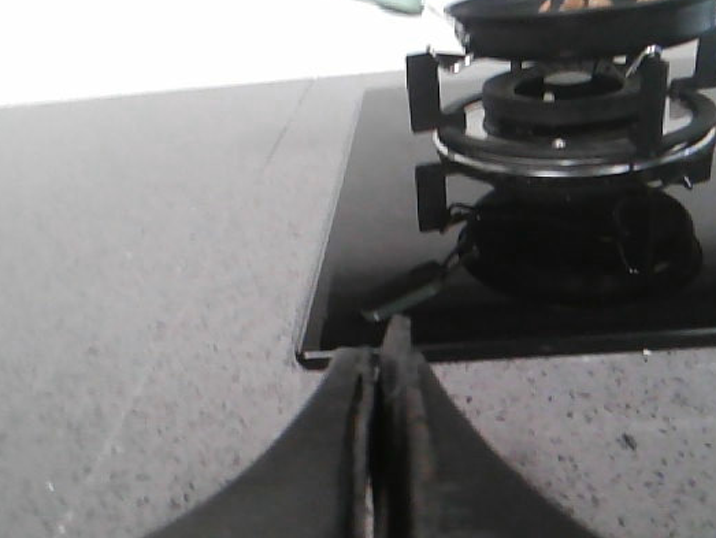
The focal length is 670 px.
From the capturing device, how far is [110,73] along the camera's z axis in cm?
72.8

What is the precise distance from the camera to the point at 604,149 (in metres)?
0.371

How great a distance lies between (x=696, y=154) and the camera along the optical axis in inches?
15.10

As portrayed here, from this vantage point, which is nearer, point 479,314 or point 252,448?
point 252,448

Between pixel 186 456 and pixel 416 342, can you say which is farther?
pixel 416 342

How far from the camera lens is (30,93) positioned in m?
0.745

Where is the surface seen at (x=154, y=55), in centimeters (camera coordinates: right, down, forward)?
(-21.5, -22.6, 71.5)

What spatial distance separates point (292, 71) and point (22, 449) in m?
0.552

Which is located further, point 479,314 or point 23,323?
point 23,323

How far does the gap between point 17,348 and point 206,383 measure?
98 mm

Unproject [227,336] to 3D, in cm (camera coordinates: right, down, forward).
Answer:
(-5.4, 2.8, 28.3)

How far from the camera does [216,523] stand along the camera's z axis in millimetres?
65

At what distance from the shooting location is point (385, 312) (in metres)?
0.277

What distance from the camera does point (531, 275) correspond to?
287mm

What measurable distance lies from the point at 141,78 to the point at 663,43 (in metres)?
0.557

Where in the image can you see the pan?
(590, 10)

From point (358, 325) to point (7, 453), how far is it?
12.9 cm

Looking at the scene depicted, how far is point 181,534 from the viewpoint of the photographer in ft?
0.203
